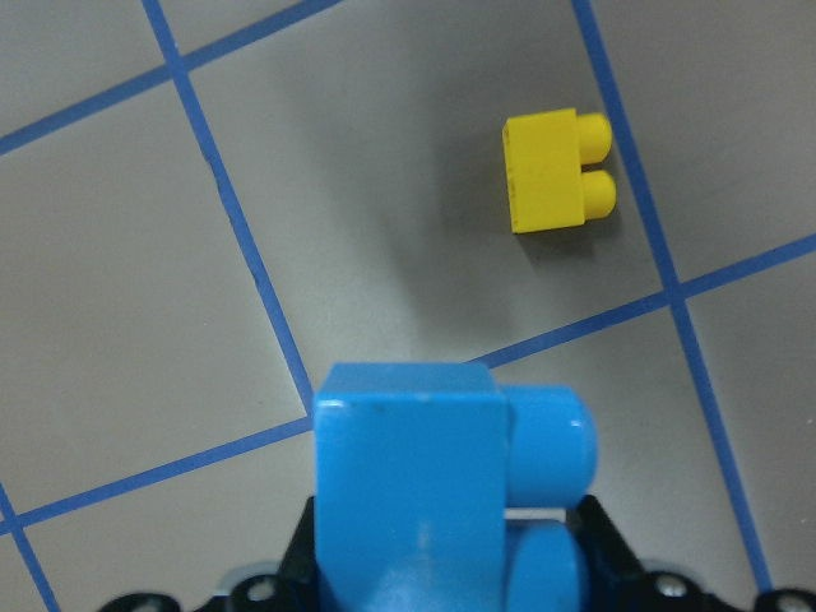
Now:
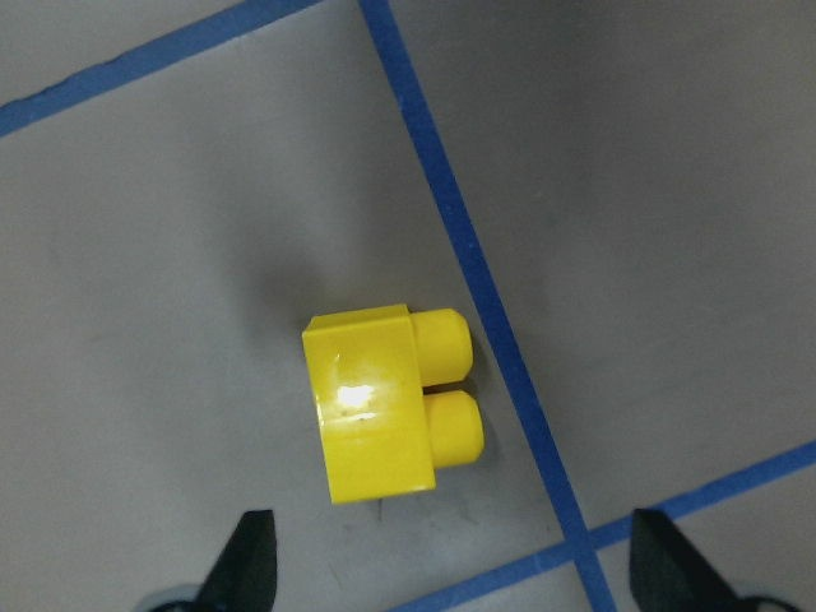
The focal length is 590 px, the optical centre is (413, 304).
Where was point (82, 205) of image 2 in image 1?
[338, 116]
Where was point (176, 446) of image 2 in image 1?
[372, 263]
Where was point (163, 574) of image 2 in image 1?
[354, 343]
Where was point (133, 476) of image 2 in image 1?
[344, 279]
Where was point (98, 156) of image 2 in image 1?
[351, 89]
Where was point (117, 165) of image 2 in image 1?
[360, 94]
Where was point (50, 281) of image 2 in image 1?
[314, 158]
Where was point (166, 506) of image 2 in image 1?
[361, 300]
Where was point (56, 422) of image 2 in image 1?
[306, 243]
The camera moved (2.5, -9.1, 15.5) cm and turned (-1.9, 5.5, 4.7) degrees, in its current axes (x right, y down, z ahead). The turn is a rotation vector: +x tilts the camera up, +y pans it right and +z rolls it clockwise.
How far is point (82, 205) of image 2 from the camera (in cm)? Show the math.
Match in image 1: (338, 116)
Lens distortion: small
With the camera's turn undone = (338, 116) rotated by (1.9, -5.5, -4.7) degrees = (262, 100)
Shift in x = 262 - 82 = 180 px
Pixels from centre = 262 - 413 = -151 px
Depth = (focal length * move right - pixels from centre * move ahead) / shift = (590 * 2.5 - (-151) * 15.5) / 180 = (1475 - (-2340.5)) / 180 = 3815.5 / 180 = 21.2 cm
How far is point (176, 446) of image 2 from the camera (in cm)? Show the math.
Match in image 1: (372, 263)
Lens distortion: small
With the camera's turn undone = (372, 263) rotated by (1.9, -5.5, -4.7) degrees = (310, 249)
Shift in y = 249 - 446 = -197 px
Pixels from centre = 249 - 304 = -55 px
Depth = (focal length * move down - pixels from centre * move ahead) / shift = (590 * (-9.1) - (-55) * 15.5) / (-197) = (-5369 - (-852.5)) / (-197) = -4516.5 / (-197) = 22.9 cm
